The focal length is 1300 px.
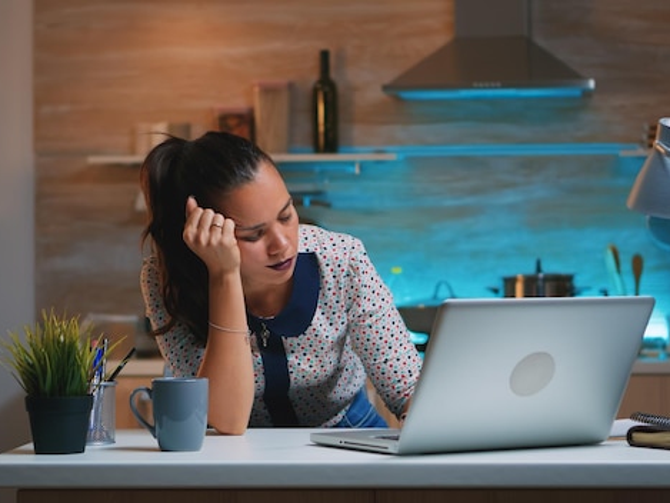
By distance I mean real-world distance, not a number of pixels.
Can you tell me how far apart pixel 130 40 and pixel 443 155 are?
1267 mm

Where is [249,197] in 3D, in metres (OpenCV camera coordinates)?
(-0.15, -0.09, 2.30)

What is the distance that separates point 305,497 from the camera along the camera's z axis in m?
1.72

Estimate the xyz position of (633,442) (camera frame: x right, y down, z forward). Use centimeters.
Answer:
(43, 28, 188)

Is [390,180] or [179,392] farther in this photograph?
[390,180]

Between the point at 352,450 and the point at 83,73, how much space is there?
11.2 feet

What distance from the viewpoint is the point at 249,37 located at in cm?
489

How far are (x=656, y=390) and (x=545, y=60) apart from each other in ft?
4.04

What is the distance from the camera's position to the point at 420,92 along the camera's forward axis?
180 inches

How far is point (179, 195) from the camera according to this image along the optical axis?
2.40 meters

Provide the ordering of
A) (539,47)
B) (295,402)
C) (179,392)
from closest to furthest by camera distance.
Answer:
(179,392) < (295,402) < (539,47)

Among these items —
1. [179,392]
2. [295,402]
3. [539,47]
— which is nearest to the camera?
[179,392]

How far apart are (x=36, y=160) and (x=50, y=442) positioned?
3.27 metres

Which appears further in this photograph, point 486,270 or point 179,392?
point 486,270

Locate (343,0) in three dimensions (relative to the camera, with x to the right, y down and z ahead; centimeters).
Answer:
(3, -93, 483)

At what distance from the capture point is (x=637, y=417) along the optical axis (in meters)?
2.10

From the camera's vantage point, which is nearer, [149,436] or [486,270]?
[149,436]

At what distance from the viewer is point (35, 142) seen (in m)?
4.99

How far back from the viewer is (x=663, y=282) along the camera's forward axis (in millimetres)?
4709

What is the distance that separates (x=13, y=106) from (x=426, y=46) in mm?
1551

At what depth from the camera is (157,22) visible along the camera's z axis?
495 centimetres

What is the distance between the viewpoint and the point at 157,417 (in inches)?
74.3

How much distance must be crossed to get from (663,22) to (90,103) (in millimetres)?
2155
